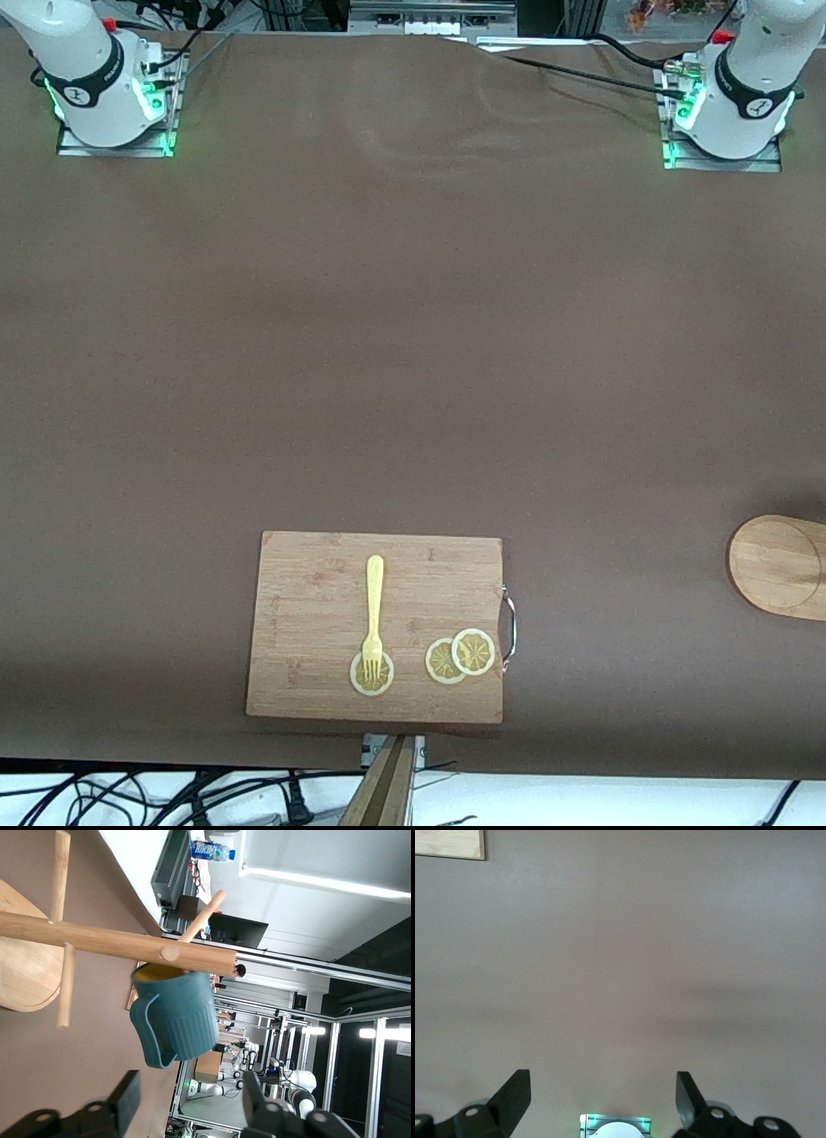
[INFO] gripper tip distance to the cup at (177,1023) (centimetres): 6.3
